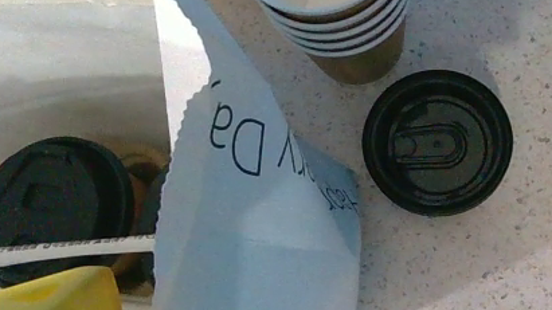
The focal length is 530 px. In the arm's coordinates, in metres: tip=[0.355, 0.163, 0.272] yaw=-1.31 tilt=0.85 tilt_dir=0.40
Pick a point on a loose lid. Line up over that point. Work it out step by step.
Loose lid: at (435, 142)
Where the gripper would land: (412, 302)
Error right in the image: about 0.021 m
Error up in the image: about 0.095 m
Image right, in the arm's axes = (cos(yaw), sin(yaw)) = (cos(-1.31), sin(-1.31)) = (0.258, -0.966)
Image up, in the arm's axes = (-sin(yaw), cos(yaw)) = (0.966, 0.258)
Move = error right * image right + error up * image up = 0.021 * (0.258, -0.966) + 0.095 * (0.966, 0.258) = (0.097, 0.004) m
New position = tip + move = (0.355, 0.163) + (0.097, 0.004) = (0.452, 0.167) m
Length of the move = sqrt(0.097^2 + 0.004^2) = 0.097 m
Lined up before the move (within 0.02 m)? 0.097 >= 0.02, so no
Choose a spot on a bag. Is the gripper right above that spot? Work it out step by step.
Bag: at (243, 282)
Where the gripper would land: (412, 302)
Error right in the image: about -0.042 m
Error up in the image: about 0.005 m
Image right, in the arm's axes = (cos(yaw), sin(yaw)) = (cos(-1.31), sin(-1.31)) = (0.258, -0.966)
Image up, in the arm's axes = (-sin(yaw), cos(yaw)) = (0.966, 0.258)
Move = error right * image right + error up * image up = -0.042 * (0.258, -0.966) + 0.005 * (0.966, 0.258) = (-0.006, 0.042) m
New position = tip + move = (0.355, 0.163) + (-0.006, 0.042) = (0.349, 0.205) m
Length of the move = sqrt((-0.006)^2 + 0.042^2) = 0.042 m
Lined up (within 0.02 m)? 0.042 >= 0.02, so no
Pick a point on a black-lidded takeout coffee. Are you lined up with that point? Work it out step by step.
Black-lidded takeout coffee: at (53, 196)
Where the gripper would land: (412, 302)
Error right in the image: about -0.184 m
Error up in the image: about 0.054 m
Image right, in the arm's axes = (cos(yaw), sin(yaw)) = (cos(-1.31), sin(-1.31)) = (0.258, -0.966)
Image up, in the arm's axes = (-sin(yaw), cos(yaw)) = (0.966, 0.258)
Move = error right * image right + error up * image up = -0.184 * (0.258, -0.966) + 0.054 * (0.966, 0.258) = (0.005, 0.192) m
New position = tip + move = (0.355, 0.163) + (0.005, 0.192) = (0.360, 0.355) m
Length of the move = sqrt(0.005^2 + 0.192^2) = 0.192 m
Lined up (within 0.02 m)? 0.192 >= 0.02, so no
